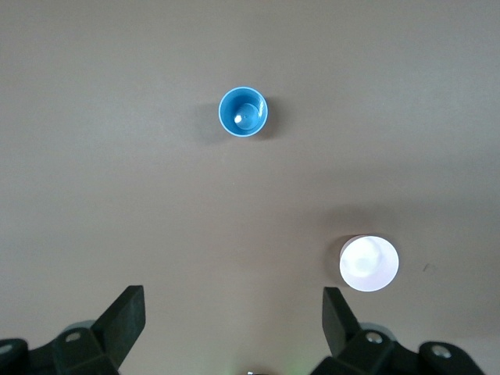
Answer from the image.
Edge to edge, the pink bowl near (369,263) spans 12.1 cm.
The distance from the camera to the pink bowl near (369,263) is 64.4 cm.
